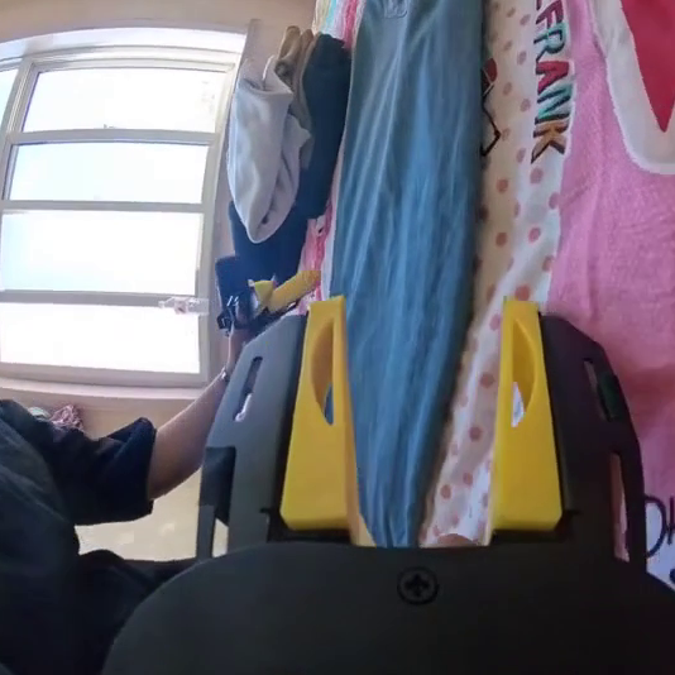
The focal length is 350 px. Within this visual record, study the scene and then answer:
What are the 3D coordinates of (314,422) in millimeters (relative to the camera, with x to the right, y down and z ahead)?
(-6, 19, 81)

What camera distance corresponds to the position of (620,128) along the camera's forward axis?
0.312 feet

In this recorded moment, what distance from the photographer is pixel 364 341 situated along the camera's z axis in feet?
1.059

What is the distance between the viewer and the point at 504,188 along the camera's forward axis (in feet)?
0.568

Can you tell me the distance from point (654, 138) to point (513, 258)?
0.097 m

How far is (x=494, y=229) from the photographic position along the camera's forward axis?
0.185 meters

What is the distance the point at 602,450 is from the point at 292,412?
72 mm

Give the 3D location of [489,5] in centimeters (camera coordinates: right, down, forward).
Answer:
(9.3, -23.6, 16.4)

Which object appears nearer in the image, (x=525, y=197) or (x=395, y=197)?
(x=525, y=197)

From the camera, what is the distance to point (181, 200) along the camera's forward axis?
167.8cm

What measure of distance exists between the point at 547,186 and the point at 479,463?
0.155 metres

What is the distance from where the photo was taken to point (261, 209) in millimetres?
546

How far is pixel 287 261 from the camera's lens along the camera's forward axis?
0.869 metres

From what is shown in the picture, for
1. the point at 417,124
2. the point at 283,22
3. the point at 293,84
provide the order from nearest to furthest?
the point at 417,124 → the point at 293,84 → the point at 283,22

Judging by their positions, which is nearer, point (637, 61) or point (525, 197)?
point (637, 61)

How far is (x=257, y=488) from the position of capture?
7.1cm

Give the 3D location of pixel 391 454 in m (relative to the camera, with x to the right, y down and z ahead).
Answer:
(0.039, 0.091, 0.266)

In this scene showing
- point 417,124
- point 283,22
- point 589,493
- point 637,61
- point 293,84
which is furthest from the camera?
point 283,22

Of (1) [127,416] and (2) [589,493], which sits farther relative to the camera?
(1) [127,416]

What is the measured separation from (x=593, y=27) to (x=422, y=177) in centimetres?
14.6

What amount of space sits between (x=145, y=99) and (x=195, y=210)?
29.12 inches

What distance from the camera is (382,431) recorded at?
0.283 m

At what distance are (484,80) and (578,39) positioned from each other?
0.259 feet
